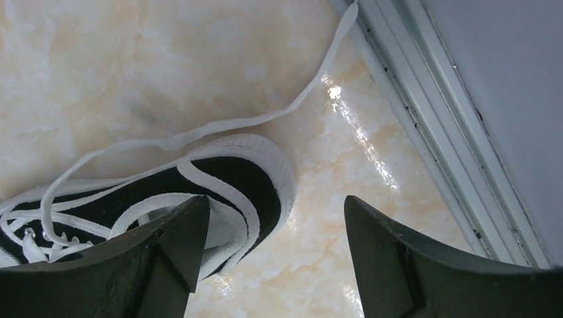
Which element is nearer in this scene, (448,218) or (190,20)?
(190,20)

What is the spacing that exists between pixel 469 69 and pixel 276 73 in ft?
0.44

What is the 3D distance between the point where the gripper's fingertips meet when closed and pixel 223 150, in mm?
48

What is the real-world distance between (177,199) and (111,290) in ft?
0.28

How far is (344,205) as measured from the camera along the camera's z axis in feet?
0.50

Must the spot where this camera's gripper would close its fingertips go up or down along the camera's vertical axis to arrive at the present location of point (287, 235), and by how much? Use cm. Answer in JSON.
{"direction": "down", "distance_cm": 4.2}

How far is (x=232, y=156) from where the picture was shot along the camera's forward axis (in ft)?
0.56

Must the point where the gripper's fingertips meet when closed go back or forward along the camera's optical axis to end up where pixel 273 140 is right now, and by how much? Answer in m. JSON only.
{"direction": "forward", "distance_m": 0.067}

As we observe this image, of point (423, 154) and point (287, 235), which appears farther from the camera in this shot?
point (287, 235)

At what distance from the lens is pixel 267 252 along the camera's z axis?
0.807 feet

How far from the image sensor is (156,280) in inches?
3.44

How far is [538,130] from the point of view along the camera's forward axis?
0.20m

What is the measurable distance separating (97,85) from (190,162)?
104 millimetres

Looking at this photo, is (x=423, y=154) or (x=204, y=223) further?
(x=423, y=154)

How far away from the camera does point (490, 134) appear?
208mm

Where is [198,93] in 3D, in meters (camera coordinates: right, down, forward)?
(-0.060, -0.048, 0.206)

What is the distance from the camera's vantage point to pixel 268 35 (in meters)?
0.19

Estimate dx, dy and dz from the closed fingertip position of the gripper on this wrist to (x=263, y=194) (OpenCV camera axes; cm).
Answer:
(-0.7, -0.1, 1.6)

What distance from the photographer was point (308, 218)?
0.773 ft

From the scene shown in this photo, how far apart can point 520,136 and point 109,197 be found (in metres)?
0.27

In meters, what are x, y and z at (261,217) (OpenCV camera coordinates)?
(-0.011, 0.031, 0.158)

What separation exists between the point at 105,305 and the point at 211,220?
0.282 feet

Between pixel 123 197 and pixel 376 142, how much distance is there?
0.568 feet

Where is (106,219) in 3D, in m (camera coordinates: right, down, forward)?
(-0.098, 0.033, 0.160)

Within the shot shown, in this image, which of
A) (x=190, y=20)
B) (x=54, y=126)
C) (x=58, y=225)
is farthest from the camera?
(x=54, y=126)

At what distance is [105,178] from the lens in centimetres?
22.5

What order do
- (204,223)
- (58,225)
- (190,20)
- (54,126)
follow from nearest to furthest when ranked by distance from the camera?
(204,223) < (58,225) < (190,20) < (54,126)
